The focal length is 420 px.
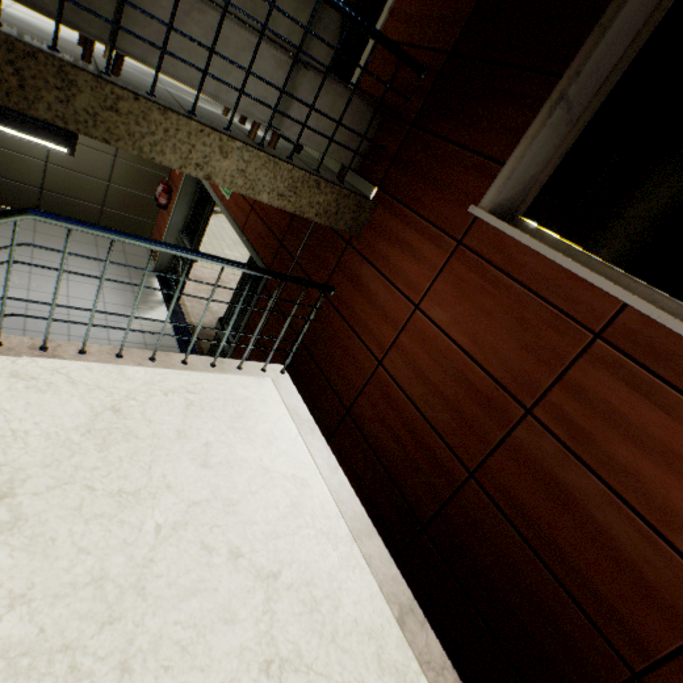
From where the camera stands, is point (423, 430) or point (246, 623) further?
point (423, 430)

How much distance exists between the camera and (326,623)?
7.32ft

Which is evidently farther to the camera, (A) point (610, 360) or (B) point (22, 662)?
(A) point (610, 360)

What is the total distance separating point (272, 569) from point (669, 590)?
5.86 feet

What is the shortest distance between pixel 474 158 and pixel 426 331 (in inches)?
45.0

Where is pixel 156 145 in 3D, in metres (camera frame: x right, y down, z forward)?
(-1.07, -1.14, 2.36)

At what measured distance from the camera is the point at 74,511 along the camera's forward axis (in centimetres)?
202

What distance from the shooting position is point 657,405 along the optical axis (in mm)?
1865

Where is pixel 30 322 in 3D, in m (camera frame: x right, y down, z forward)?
(-4.11, -0.25, 5.31)

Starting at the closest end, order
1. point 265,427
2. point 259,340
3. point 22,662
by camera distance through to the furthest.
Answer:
point 22,662 → point 265,427 → point 259,340

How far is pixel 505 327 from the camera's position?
242 centimetres

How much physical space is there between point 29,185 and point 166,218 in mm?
2313

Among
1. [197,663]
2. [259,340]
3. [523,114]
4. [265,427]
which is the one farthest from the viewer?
[259,340]

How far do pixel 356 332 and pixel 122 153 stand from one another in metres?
6.77

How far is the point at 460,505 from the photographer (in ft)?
8.18

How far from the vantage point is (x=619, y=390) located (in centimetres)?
197

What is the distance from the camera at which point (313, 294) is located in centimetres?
387

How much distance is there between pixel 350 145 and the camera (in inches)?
130

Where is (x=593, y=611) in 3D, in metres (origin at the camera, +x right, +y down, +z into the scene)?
(1.10, 1.19, 1.95)

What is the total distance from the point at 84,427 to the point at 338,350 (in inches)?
74.6

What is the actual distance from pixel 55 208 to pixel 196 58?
6.72 meters

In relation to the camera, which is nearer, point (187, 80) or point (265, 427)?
point (187, 80)

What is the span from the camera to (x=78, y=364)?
280 cm
